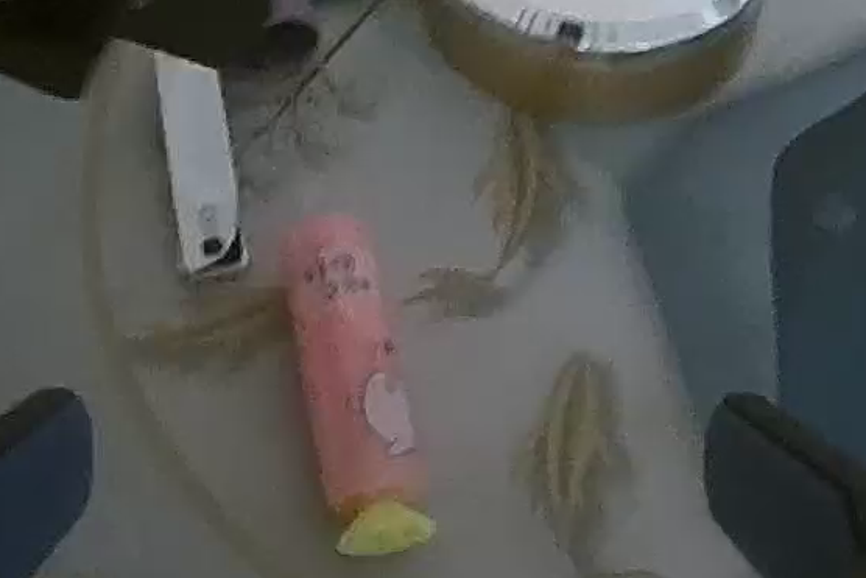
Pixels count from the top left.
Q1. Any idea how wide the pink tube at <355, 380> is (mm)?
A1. 16 mm.

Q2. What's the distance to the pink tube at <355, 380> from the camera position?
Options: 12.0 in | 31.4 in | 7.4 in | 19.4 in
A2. 7.4 in

